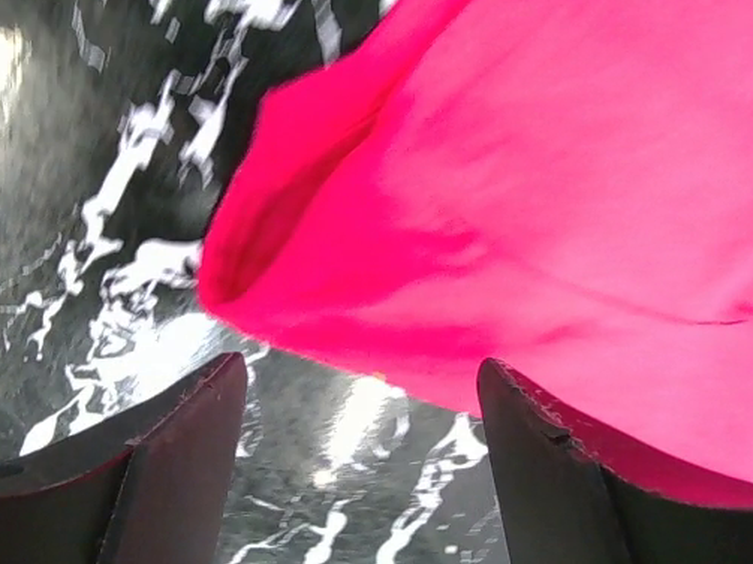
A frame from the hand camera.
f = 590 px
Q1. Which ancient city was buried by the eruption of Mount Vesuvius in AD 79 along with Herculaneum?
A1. Pompeii was buried by the eruption along with Herculaneum.

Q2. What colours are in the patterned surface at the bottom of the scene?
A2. Black and dark grey with white veins

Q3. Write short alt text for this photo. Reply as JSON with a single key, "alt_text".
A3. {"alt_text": "Bright pink fabric lying on a dark marble-patterned surface, with two dark gripper fingers at the bottom edge"}

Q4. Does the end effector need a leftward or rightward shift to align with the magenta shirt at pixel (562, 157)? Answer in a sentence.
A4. The magenta shirt at pixel (562, 157) is positioned to the gripper's right.

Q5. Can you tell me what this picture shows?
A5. It shows a bright pink piece of fabric spread on a shiny, dark marble-patterned surface, with two dark gripper fingers reaching in from the bottom.

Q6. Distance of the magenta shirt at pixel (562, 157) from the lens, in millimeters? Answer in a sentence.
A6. Looking through the camera, the magenta shirt at pixel (562, 157) is about 206mm away.

